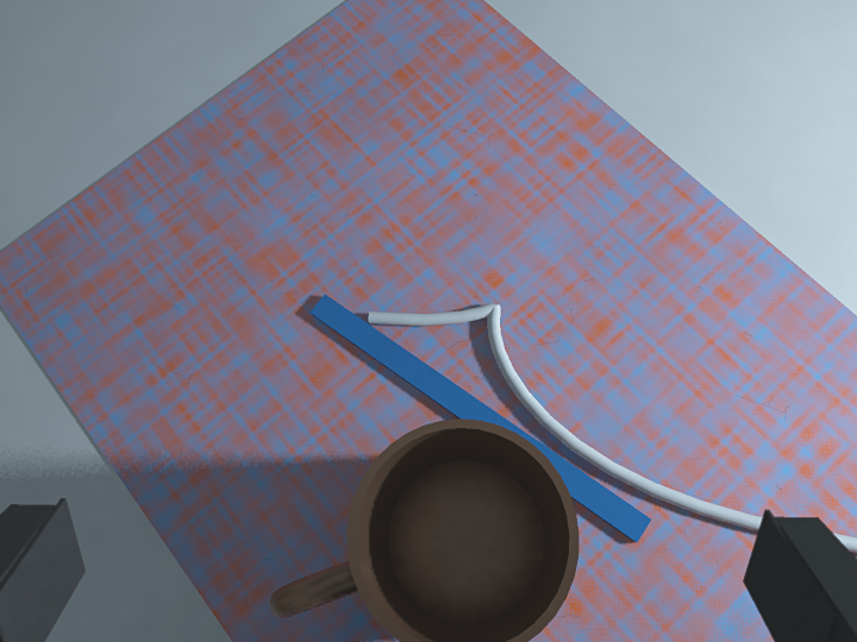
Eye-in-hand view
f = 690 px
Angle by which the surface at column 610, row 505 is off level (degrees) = 0°
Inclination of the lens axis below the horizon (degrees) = 71°
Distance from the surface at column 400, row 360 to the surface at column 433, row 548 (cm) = 8cm
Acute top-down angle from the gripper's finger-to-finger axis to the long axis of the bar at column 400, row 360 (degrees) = 35°
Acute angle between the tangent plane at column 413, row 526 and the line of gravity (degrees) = 90°
